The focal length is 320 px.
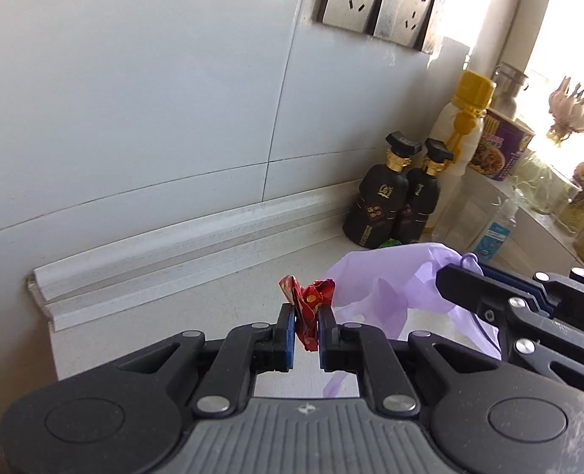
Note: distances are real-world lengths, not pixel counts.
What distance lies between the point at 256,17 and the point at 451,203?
36.0 centimetres

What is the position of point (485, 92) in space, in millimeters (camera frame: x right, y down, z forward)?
(241, -183, 309)

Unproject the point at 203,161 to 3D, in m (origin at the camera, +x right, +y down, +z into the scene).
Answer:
(-0.078, -0.066, 0.261)

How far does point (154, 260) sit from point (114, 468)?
0.261m

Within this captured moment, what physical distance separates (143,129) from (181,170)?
5.4 cm

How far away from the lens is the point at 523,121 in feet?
1.263

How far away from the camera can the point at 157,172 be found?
0.789ft

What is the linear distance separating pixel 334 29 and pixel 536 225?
15.03 inches

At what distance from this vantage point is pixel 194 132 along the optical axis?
238mm

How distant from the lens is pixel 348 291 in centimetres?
15.3

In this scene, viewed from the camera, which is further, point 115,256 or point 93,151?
point 115,256

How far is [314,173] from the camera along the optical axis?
35.7 cm

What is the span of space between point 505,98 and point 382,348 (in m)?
0.496

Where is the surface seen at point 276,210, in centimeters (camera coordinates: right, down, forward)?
(-1.7, -2.9, 34.3)

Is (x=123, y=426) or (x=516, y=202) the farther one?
(x=516, y=202)

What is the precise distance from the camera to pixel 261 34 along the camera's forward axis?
0.685 ft

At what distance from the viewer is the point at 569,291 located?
0.112 metres

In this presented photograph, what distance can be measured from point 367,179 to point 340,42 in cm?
17.1

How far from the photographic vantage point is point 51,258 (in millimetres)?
217

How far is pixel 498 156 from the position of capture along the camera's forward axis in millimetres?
394

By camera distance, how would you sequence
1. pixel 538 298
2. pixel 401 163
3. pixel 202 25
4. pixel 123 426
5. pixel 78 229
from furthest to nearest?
1. pixel 401 163
2. pixel 78 229
3. pixel 202 25
4. pixel 538 298
5. pixel 123 426

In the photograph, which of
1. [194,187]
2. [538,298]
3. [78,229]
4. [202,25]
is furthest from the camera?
[194,187]
